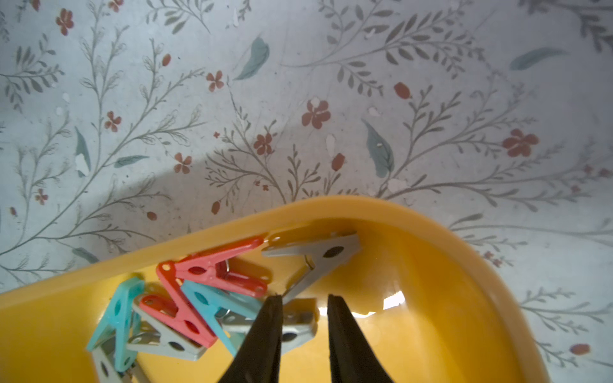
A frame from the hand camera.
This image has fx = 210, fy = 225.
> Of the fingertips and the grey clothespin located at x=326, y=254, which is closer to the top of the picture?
The grey clothespin located at x=326, y=254
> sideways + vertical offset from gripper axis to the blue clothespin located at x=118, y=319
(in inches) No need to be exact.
5 inches left, 2 inches down
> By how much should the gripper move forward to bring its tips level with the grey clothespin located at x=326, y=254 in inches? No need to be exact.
1 inch
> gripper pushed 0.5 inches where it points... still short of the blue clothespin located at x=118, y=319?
Yep
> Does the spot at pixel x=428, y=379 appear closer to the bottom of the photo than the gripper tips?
Yep
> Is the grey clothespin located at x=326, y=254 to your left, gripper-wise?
Nope
